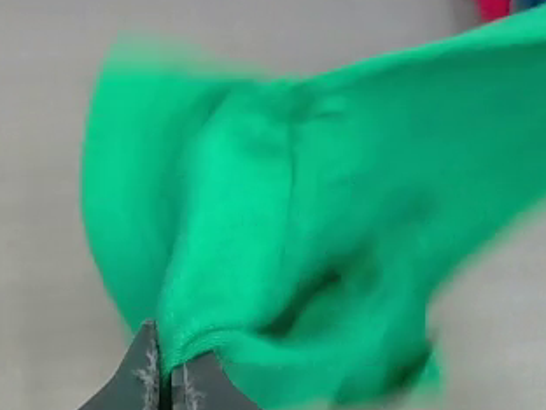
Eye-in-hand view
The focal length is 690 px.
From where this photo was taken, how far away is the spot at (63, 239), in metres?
0.591 m

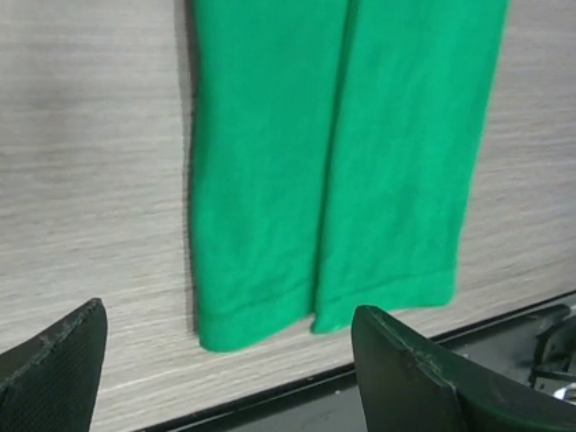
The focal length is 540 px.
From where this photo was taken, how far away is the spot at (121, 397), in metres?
0.248 m

